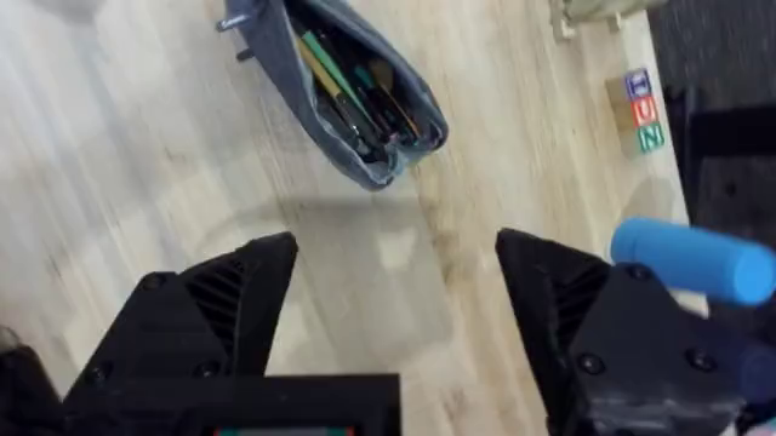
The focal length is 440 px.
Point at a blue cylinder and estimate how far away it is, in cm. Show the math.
Pixel: (691, 259)
Edge pixels: (687, 290), (703, 228)
Size in the image = sqrt((703 - 687)^2 + (290 - 228)^2) = 64 px
Physical size ≈ 6.4 cm
Depth = focal length * physical size / size in the image = 440 * 6.4 / 64 = 44.0 cm
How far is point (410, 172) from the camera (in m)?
0.46
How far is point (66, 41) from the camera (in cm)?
37.7
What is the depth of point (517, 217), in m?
0.49
